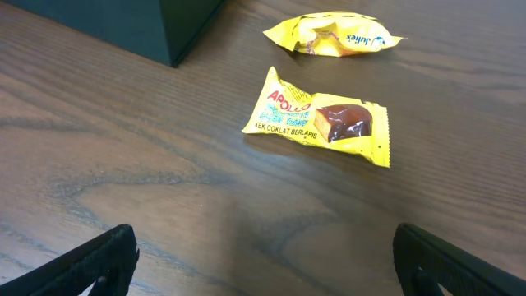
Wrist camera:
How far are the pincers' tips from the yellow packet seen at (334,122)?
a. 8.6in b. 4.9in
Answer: b
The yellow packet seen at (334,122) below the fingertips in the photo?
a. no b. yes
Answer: a
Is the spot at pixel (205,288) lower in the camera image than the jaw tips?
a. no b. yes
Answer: b
